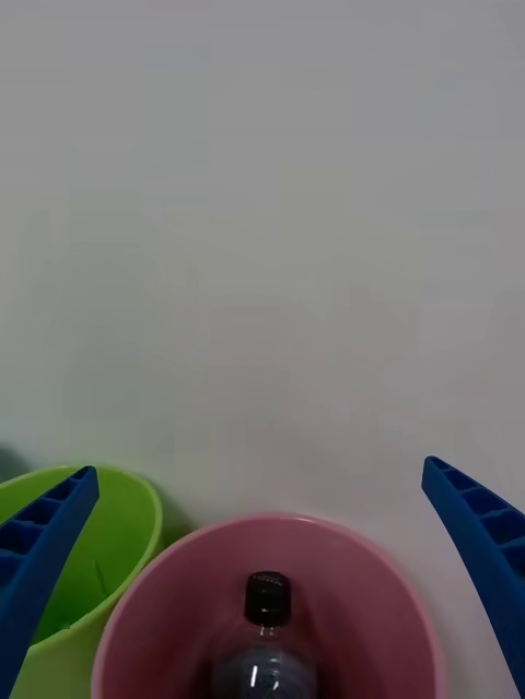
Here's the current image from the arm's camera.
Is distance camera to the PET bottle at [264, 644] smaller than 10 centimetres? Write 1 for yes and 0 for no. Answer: 0
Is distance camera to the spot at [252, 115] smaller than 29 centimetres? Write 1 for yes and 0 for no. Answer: 1
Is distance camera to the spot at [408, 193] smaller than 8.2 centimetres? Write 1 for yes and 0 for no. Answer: 0
